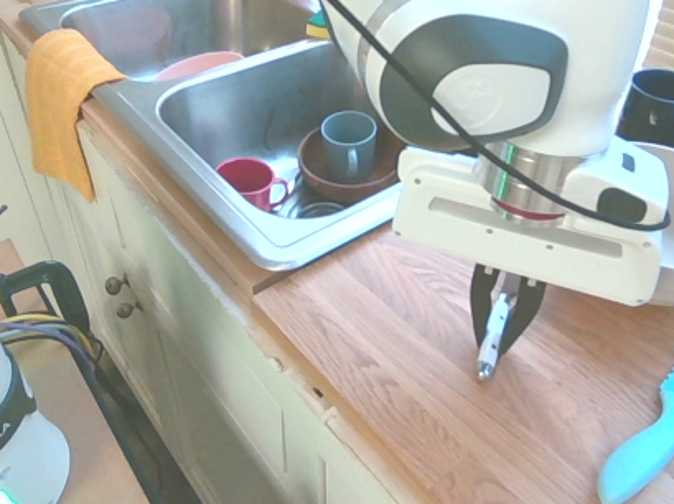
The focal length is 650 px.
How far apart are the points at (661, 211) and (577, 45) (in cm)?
12.7
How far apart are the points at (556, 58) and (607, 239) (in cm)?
16.3
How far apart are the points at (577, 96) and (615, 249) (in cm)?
13.2
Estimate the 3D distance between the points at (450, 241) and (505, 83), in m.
0.184
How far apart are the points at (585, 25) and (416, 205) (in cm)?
19.3
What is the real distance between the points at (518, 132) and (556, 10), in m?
0.071
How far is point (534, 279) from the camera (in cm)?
50.4
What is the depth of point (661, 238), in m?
0.432
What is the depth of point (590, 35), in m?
0.370
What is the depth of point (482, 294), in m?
0.532
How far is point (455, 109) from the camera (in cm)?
36.4
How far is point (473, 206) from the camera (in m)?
0.489
